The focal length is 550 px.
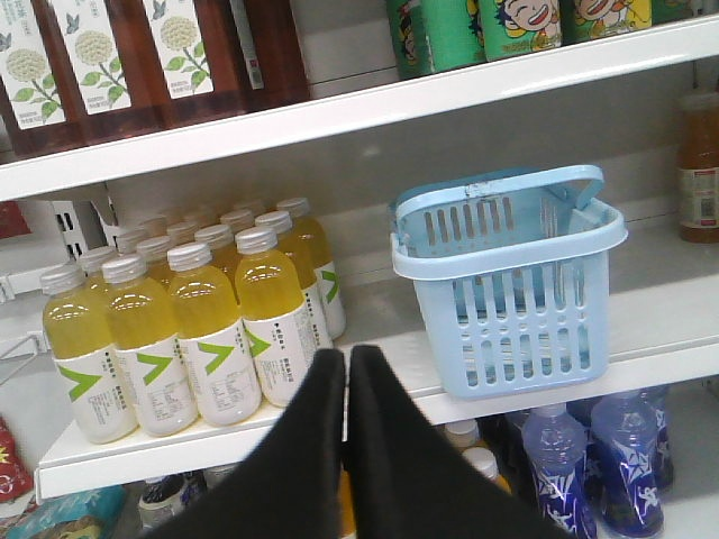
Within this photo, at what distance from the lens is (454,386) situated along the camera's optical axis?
513 mm

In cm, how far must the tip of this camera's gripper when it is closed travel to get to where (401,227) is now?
39.6

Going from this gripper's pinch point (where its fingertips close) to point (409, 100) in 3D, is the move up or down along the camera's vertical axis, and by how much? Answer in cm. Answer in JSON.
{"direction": "up", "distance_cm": 15.4}

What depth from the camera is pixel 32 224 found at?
0.842m

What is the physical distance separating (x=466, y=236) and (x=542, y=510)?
0.344 m

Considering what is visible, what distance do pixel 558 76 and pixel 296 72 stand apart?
379mm

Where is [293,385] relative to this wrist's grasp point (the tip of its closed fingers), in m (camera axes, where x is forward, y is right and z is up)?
(0.440, -0.053, -0.109)

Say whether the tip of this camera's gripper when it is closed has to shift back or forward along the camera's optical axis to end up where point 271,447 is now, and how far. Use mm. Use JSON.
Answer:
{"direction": "back", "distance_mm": 42}

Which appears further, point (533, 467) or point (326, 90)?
point (326, 90)

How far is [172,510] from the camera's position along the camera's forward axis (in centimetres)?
68.3

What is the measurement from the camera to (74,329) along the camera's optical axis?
54.9 centimetres

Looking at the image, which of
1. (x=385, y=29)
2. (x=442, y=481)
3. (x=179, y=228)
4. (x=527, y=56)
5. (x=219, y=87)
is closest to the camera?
(x=442, y=481)

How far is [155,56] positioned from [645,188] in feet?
2.330

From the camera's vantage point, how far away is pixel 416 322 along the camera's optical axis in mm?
702

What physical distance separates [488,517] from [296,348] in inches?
19.71

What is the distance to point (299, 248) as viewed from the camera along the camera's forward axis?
61.3 centimetres

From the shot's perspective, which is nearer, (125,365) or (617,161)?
(125,365)

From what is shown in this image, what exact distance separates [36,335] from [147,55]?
56.9 cm

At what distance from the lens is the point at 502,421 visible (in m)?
0.746

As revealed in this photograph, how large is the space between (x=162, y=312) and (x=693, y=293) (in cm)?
57.9

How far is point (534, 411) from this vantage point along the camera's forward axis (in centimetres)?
64.3

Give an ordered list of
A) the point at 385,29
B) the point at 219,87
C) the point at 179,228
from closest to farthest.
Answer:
the point at 219,87
the point at 179,228
the point at 385,29

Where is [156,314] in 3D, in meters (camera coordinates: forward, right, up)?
(0.544, -0.185, -0.066)

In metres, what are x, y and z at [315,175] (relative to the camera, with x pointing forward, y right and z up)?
(0.837, -0.047, 0.109)

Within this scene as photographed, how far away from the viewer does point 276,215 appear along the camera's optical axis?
610mm

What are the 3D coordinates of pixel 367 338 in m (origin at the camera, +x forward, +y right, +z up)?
(0.690, 0.027, -0.113)

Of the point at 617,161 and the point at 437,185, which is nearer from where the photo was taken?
the point at 437,185
